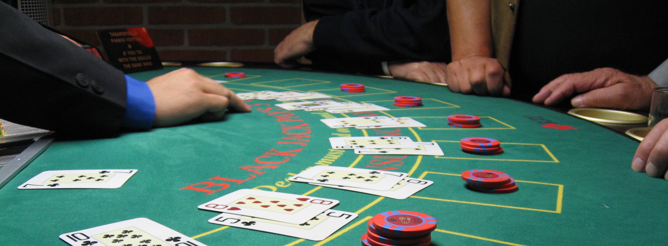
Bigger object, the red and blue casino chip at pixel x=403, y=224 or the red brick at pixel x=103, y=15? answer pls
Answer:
The red brick.
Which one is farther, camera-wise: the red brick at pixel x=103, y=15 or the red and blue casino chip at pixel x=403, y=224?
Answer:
The red brick.
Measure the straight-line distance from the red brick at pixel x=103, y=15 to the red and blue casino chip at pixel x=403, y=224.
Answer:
Approx. 143.7 centimeters.
